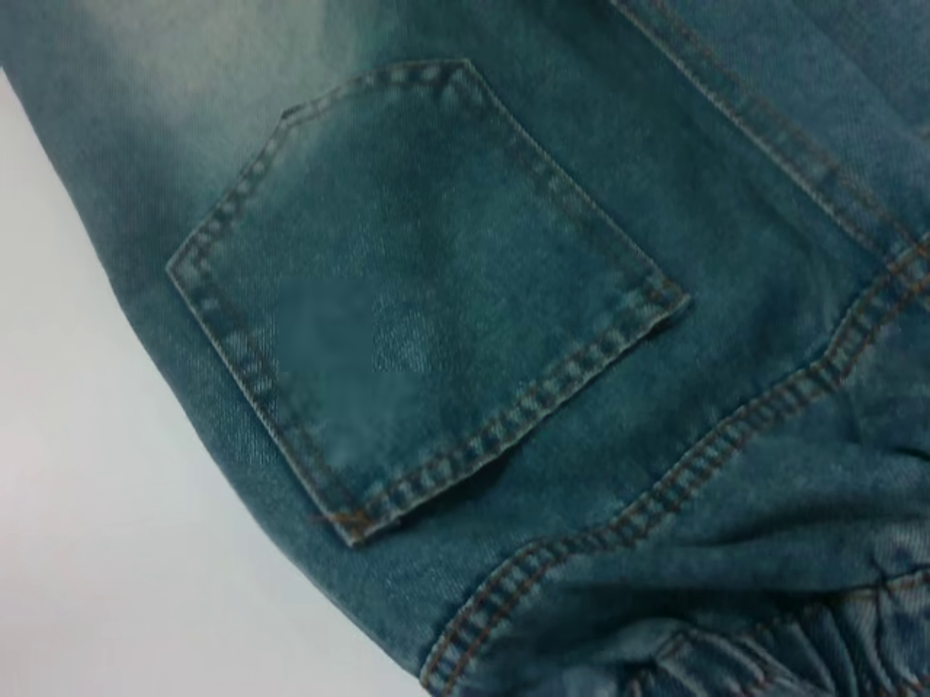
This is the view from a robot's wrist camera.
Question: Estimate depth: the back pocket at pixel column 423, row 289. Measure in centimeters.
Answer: The back pocket at pixel column 423, row 289 is at a depth of 25.8 cm.

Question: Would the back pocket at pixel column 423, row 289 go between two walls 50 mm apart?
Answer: no

